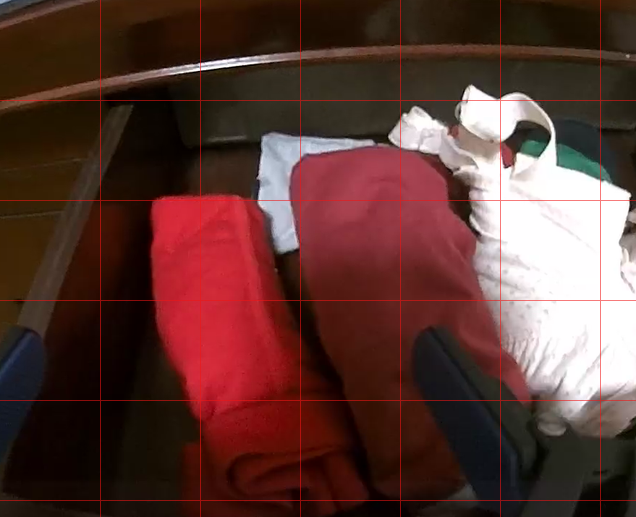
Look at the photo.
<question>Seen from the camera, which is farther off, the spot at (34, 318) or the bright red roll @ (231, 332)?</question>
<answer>the bright red roll @ (231, 332)</answer>
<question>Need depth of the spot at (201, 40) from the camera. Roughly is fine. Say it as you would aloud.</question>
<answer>sixteen centimetres</answer>
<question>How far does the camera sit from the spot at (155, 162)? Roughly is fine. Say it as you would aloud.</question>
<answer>twenty-three centimetres</answer>
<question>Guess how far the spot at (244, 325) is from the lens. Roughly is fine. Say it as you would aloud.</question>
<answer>sixteen centimetres</answer>
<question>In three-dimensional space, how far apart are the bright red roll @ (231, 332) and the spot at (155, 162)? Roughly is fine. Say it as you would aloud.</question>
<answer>twelve centimetres</answer>
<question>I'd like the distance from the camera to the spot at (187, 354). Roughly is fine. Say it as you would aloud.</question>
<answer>fifteen centimetres</answer>
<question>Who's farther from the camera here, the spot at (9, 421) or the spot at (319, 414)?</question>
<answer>the spot at (319, 414)</answer>
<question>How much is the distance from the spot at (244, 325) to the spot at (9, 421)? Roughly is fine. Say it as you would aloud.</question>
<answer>nine centimetres</answer>
